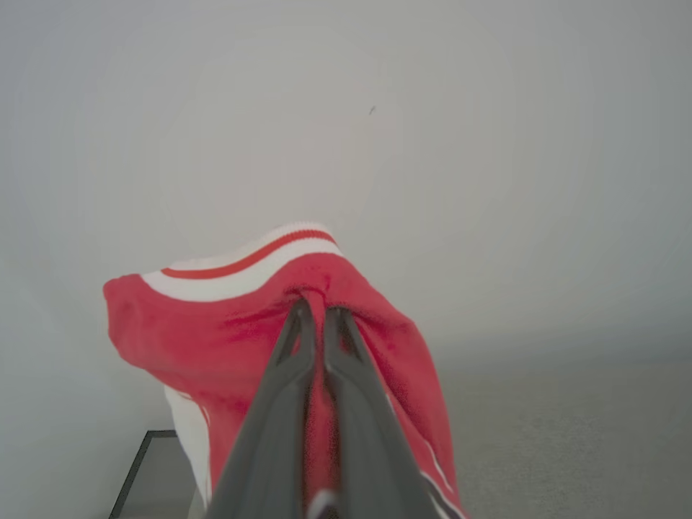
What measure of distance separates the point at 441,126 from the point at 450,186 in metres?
0.073

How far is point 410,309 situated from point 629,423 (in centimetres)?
29.7

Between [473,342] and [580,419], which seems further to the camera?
[473,342]

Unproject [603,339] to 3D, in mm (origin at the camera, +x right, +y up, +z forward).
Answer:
(395, -123, 555)

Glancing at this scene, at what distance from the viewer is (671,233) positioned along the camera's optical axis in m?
0.448

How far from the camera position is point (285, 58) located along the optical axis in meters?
0.355

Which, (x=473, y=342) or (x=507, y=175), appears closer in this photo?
(x=507, y=175)

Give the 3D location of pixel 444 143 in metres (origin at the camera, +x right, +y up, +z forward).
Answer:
(0.110, 0.130, 0.397)

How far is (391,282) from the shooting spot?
514 millimetres

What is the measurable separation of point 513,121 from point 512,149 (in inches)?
1.23

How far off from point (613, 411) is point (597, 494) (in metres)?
0.120

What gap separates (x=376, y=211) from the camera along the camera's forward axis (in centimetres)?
45.0

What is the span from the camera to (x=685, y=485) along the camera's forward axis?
372mm

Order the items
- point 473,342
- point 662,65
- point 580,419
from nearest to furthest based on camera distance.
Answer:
1. point 662,65
2. point 580,419
3. point 473,342

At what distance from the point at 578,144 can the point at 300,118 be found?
0.308 meters

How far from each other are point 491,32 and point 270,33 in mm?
218

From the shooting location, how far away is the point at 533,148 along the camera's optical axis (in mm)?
397

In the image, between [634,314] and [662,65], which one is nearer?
[662,65]

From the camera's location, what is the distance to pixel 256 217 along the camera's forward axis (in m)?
0.461

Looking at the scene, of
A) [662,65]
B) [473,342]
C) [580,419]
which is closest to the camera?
[662,65]

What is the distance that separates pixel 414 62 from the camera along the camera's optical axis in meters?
0.354

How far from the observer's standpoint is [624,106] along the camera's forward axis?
0.367 metres

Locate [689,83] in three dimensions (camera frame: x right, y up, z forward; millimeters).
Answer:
(350, 179, 351)
